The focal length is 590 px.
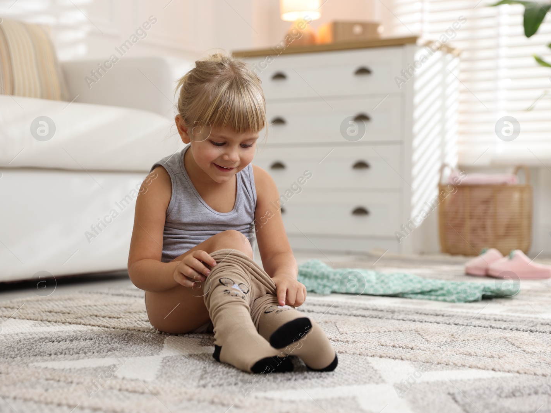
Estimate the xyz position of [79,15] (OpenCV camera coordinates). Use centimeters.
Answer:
(-80, -78, 238)

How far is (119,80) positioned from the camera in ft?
5.88

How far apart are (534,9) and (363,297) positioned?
5.12 ft

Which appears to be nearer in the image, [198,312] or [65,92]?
[198,312]

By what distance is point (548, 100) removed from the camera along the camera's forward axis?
2.59 meters

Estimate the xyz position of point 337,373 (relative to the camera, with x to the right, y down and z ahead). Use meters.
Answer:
(0.07, 0.20, 0.70)

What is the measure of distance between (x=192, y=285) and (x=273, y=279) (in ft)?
0.40

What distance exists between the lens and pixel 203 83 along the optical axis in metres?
0.84

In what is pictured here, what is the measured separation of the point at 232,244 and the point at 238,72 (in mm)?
256

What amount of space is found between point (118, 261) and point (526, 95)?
1.99 meters

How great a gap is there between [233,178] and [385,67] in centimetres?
152

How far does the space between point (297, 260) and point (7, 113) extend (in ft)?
3.62

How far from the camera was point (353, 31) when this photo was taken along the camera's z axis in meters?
2.51

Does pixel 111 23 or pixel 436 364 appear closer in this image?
pixel 436 364

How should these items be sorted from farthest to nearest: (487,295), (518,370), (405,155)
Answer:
(405,155) → (487,295) → (518,370)

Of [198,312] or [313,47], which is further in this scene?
[313,47]

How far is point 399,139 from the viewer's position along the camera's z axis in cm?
229

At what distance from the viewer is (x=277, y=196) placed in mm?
1006

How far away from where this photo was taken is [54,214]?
1.39 m

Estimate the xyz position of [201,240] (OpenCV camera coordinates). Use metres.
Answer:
(-0.12, 0.05, 0.94)

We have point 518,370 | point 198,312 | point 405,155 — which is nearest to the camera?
point 518,370

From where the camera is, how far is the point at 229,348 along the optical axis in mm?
704

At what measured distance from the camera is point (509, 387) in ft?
2.16
